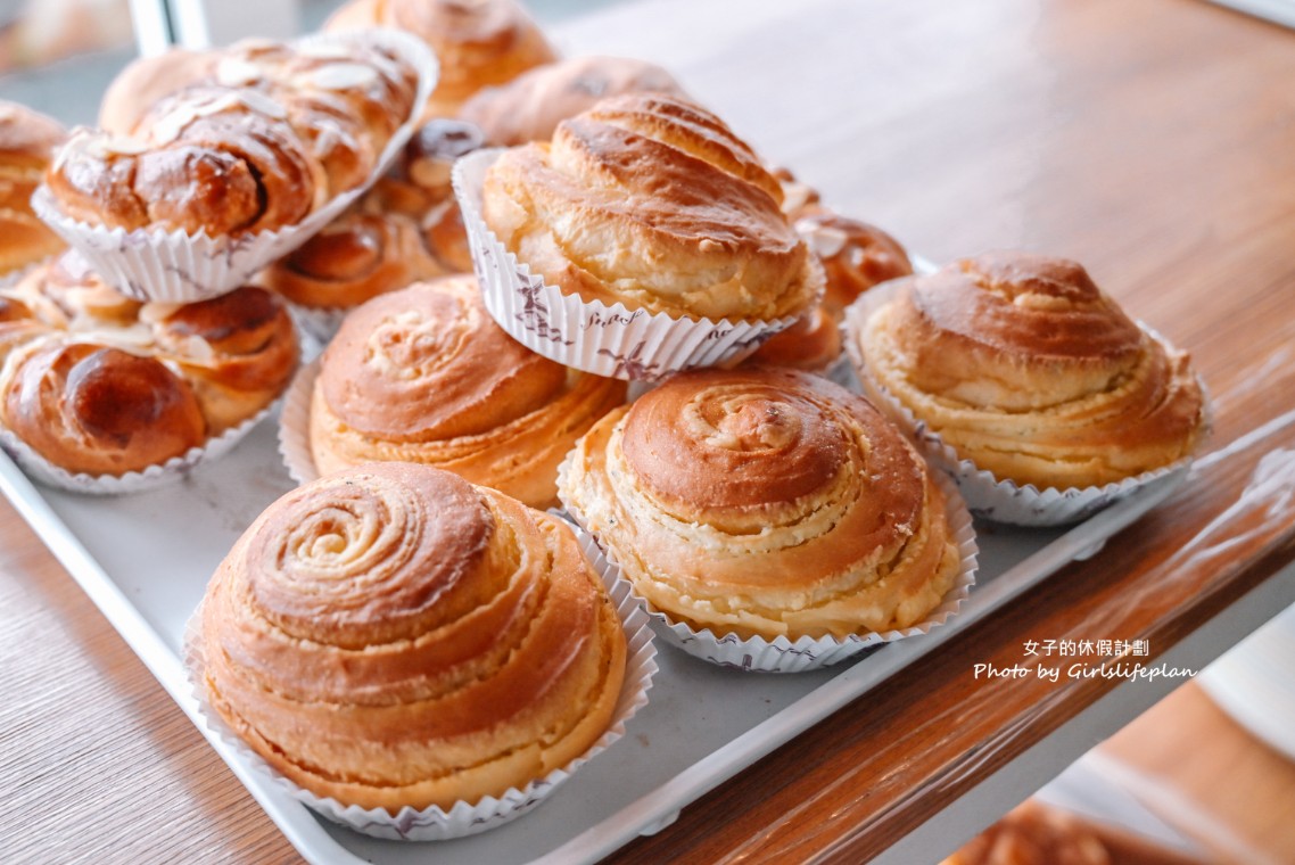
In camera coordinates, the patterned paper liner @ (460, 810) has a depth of 38.9 centimeters.
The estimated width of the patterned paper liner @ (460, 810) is 9.4 centimeters.
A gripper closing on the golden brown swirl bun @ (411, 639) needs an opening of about 9.6 centimeters.
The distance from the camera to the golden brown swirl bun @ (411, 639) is 38.6 centimeters.
